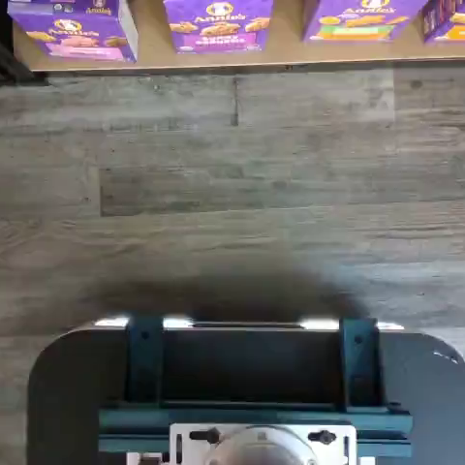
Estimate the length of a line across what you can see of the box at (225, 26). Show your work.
Physical size ~ 13.7 cm
Opposite edges: (170, 26), (267, 26)
Apparent size = 267 - 170 = 97 px
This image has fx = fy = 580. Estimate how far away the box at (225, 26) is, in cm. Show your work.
Distance from the camera = focal length * physical size / apparent size = 580 * 13.7 / 97 = 81.9 cm
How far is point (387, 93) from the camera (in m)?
0.989
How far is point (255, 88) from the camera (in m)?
0.994
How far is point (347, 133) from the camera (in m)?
0.989
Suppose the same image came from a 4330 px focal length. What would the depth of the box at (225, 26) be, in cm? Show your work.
Distance from the camera = focal length * physical size / apparent size = 4330 * 13.7 / 97 = 611.6 cm
